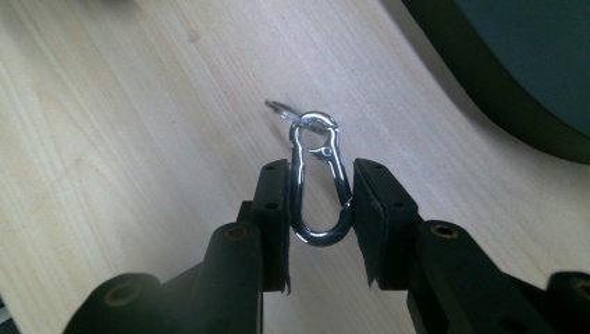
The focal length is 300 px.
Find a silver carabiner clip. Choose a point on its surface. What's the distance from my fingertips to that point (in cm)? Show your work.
Where the fingertips would meet: at (318, 184), depth ≈ 11.2 cm
Silver carabiner clip: at (313, 121), depth ≈ 11.2 cm
Forward = object depth - fingertip depth = 11.2 - 11.2 = 0.0 cm
Right of the fingertips ≈ -0.2 cm
Down from the fingertips ≈ -2.3 cm
Straight-line distance = sqrt(forward^2 + right^2 + down^2) = sqrt(0.0^2 + (-0.2)^2 + (-2.3)^2) = 2.3 cm
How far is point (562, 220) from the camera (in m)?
0.127
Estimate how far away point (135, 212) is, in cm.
14.3
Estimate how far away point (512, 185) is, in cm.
12.9
